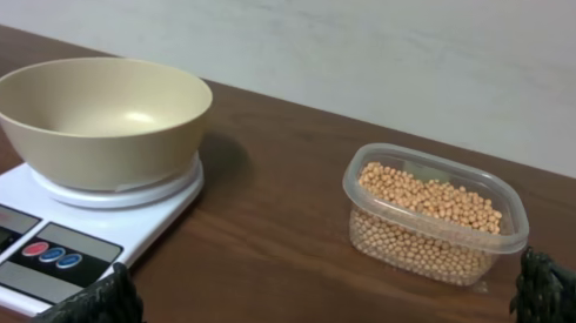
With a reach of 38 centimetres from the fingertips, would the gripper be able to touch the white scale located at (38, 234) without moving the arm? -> yes
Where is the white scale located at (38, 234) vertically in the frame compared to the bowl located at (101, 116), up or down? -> down
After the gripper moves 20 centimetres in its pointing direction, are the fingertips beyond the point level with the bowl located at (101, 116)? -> no
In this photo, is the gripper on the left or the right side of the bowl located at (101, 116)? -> right
